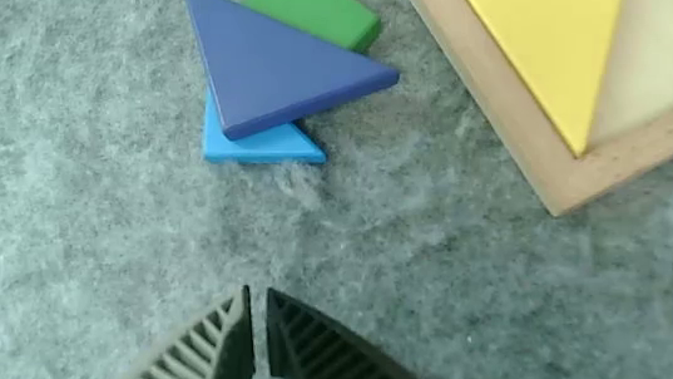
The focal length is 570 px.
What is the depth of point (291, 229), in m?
0.154
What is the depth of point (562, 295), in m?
0.140
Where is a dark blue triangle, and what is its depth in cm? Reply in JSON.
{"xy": [280, 72], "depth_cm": 14.2}
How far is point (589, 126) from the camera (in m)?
0.139
